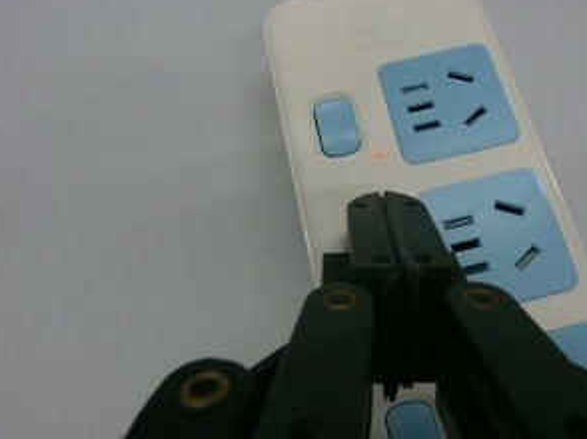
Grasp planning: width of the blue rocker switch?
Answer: 1.1 cm.
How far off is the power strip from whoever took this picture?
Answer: 12.4 cm.
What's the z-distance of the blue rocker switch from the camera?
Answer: 12.4 cm.
